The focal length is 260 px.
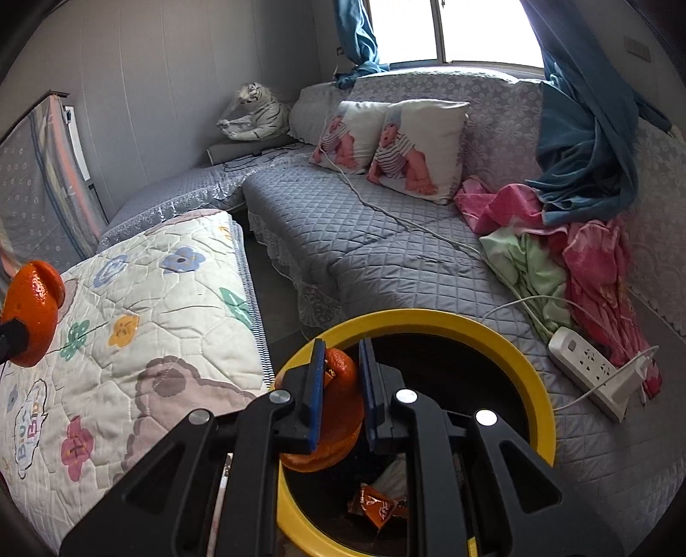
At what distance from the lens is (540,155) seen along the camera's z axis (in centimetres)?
48.4

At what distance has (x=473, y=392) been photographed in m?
0.25

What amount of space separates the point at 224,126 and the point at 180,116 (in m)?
0.47

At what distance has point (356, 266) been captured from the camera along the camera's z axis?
1.777 ft

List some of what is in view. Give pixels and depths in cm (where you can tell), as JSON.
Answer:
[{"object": "orange wrapper", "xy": [377, 506]}, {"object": "bin", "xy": [506, 347], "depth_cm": 22.4}, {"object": "grey sofa", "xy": [386, 240], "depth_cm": 59.8}, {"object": "white power strip", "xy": [592, 369]}]

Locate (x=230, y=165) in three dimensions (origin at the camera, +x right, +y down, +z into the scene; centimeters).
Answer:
(-77.2, -77.9, 157.7)

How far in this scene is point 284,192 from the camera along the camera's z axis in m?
0.92

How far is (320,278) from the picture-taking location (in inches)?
23.94

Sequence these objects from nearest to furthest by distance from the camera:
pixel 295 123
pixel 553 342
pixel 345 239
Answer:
pixel 553 342
pixel 345 239
pixel 295 123

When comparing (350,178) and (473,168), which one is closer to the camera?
(473,168)

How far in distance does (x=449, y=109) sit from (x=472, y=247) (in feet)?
1.60

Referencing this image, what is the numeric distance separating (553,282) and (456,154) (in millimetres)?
557

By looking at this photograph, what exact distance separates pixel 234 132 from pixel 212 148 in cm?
21.2

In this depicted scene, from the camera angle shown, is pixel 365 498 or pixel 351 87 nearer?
pixel 365 498

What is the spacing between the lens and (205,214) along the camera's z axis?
0.54 meters

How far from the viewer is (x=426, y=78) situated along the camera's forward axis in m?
0.84

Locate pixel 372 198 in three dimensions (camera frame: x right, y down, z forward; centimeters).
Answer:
(9.5, -25.7, 81.8)

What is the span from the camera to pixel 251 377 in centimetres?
27.2
